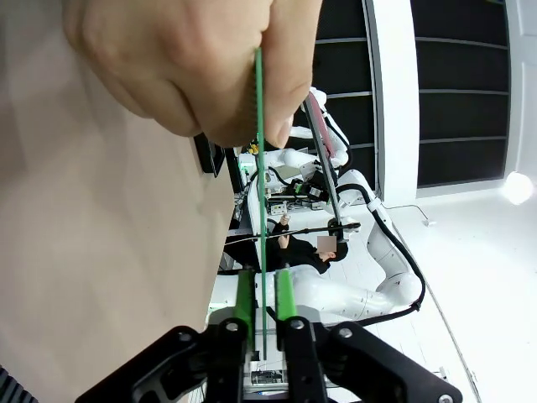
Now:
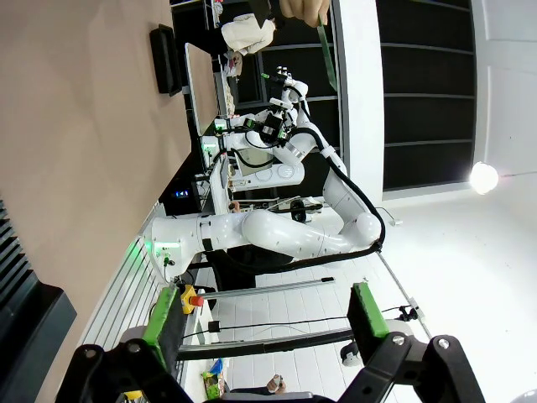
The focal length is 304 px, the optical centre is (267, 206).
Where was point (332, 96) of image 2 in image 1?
[367, 91]
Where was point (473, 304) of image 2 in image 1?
[500, 312]
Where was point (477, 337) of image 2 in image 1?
[501, 348]
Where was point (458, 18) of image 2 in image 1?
[491, 11]
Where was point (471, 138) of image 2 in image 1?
[505, 136]
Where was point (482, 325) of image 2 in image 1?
[507, 335]
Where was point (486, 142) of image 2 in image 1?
[519, 140]
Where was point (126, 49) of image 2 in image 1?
[166, 157]
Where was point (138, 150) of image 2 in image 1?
[191, 264]
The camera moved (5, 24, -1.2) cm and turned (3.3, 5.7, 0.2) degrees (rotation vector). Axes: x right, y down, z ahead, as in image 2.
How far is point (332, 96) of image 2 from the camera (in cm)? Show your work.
In image 1: (367, 91)
Lens distortion: too large to triangulate
Estimated depth ≈ 460.3 cm
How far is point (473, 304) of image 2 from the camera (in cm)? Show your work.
In image 1: (500, 312)
Lens distortion: too large to triangulate
Estimated depth ≈ 272.6 cm
